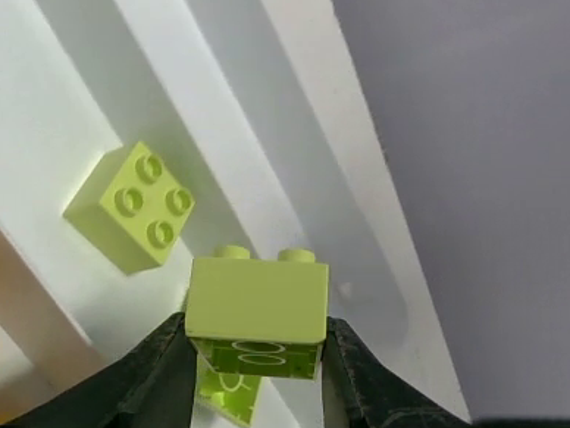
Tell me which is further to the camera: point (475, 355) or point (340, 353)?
point (475, 355)

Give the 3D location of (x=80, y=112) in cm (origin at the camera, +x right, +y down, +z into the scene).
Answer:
(-7.2, -3.5, 20.5)

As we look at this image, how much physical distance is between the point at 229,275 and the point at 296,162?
163 mm

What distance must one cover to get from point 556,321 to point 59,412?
459 mm

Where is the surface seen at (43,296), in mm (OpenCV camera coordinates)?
(-63, 21, 147)

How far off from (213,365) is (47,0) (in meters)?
0.135

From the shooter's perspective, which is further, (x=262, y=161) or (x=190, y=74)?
(x=262, y=161)

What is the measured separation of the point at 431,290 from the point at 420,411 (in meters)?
0.429

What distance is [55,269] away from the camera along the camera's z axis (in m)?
0.183

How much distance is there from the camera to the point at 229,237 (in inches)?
8.75

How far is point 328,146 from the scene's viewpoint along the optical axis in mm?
277

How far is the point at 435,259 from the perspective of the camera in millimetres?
489

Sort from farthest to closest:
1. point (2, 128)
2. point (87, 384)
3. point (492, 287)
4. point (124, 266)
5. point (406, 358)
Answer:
point (492, 287) → point (406, 358) → point (124, 266) → point (2, 128) → point (87, 384)

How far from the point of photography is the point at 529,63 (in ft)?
1.355

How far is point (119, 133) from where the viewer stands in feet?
0.710

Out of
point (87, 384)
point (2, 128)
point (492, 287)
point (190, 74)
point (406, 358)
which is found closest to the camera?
point (87, 384)

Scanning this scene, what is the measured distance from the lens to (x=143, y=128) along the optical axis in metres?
0.211

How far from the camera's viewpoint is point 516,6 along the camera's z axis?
1.331 feet

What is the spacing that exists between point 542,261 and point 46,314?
40.1 centimetres

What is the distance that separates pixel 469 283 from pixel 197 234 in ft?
1.056

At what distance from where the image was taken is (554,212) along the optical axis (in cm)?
43.6

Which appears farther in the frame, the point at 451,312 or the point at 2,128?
the point at 451,312

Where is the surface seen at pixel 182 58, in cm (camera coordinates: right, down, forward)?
(-4.5, -6.7, 25.8)
